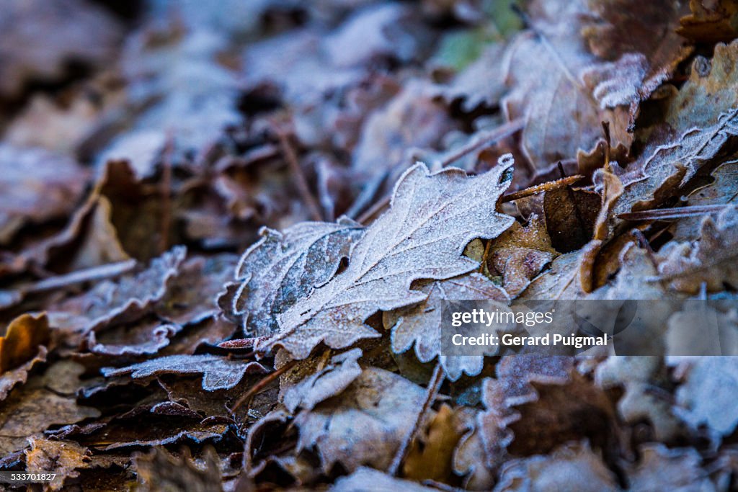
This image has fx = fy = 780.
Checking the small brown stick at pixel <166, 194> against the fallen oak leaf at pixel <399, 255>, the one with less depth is the fallen oak leaf.
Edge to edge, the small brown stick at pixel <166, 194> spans 0.003m.
